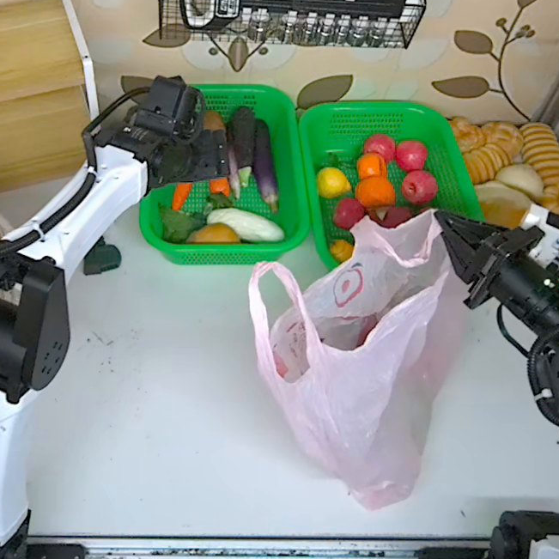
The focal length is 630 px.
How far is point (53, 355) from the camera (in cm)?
57.7
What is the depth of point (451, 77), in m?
1.157
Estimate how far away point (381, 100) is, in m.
1.196
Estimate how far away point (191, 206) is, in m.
1.116
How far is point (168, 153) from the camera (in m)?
0.712
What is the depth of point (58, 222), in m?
0.587
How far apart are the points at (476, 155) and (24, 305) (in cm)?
88.4
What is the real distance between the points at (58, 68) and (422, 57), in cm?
65.1
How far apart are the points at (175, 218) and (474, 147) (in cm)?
55.9
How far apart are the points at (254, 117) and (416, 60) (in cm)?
30.4
